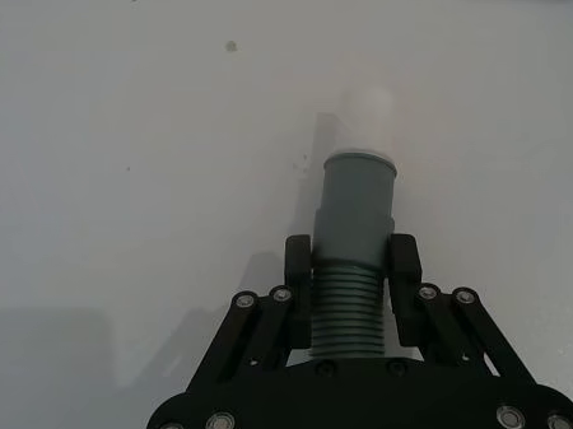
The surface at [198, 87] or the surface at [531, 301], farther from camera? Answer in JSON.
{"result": "surface at [198, 87]"}

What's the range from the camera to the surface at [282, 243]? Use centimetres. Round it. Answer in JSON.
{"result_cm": 19}

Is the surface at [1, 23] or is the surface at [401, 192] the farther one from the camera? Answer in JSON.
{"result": "surface at [1, 23]"}

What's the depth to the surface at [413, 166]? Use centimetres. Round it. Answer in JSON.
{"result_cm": 20}

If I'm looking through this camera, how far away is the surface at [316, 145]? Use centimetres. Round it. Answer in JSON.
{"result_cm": 20}

